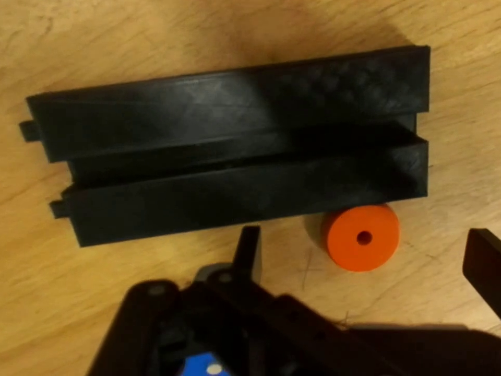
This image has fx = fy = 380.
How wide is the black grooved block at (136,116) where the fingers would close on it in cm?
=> 2.4 centimetres wide.
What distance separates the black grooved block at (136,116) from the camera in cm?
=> 14.4 centimetres, roughly.
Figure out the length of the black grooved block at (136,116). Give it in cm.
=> Estimated 14.9 centimetres.
